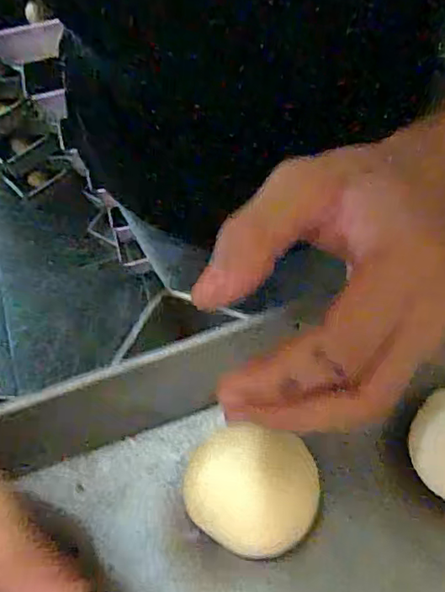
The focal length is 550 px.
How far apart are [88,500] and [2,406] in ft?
0.238

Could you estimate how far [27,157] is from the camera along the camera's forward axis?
176.7cm

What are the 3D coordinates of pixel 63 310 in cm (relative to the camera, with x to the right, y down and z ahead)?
(-44.5, 7.2, 171.3)

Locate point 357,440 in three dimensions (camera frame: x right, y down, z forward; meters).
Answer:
(0.075, 0.081, 0.281)

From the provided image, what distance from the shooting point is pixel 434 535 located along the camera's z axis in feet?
0.821

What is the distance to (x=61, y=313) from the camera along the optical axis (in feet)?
5.627

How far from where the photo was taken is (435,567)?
0.244 metres

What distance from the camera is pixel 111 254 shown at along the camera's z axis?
1673 millimetres

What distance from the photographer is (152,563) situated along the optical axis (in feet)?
0.895

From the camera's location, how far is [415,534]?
254 millimetres

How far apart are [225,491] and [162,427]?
0.221 ft

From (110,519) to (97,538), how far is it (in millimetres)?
12

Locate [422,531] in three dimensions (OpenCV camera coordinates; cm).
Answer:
(10.4, 12.3, 25.3)

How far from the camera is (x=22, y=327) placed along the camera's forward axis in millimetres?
1732

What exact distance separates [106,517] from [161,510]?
0.030 meters

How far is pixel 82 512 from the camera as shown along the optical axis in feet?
0.971
